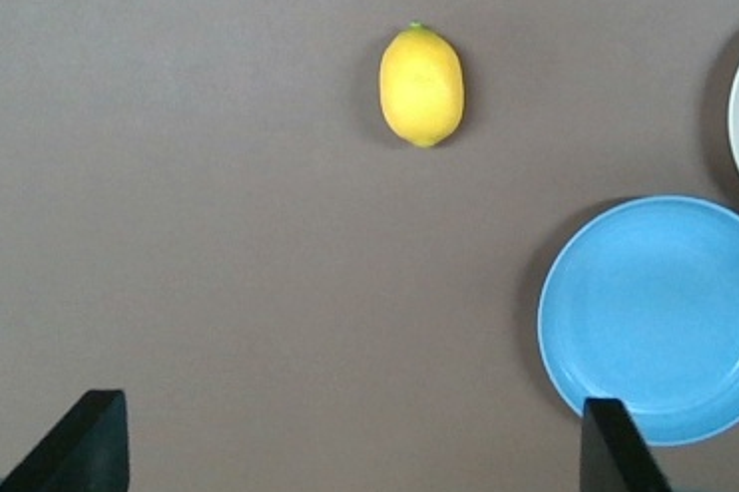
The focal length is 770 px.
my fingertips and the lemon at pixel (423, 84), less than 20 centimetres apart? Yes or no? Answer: no
